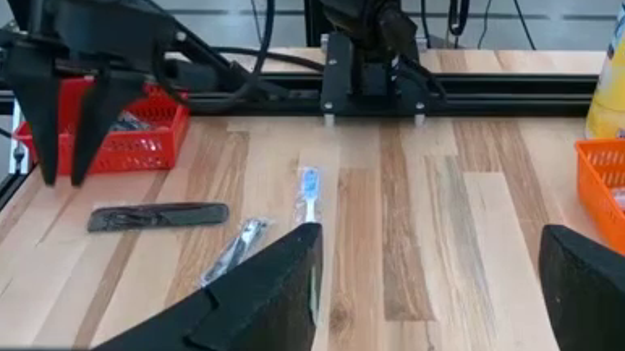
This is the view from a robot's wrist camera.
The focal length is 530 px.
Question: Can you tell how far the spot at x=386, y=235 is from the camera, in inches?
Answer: Roughly 19.1 inches.

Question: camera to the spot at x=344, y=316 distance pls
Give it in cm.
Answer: That's 42.2 centimetres.

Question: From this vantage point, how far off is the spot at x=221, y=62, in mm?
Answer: I'd say 413 millimetres.

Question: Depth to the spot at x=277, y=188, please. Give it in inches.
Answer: It's roughly 21.4 inches from the lens.

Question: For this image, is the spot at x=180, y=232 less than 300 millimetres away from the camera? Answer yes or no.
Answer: No.

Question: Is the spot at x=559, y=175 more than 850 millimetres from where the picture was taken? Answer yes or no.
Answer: No.

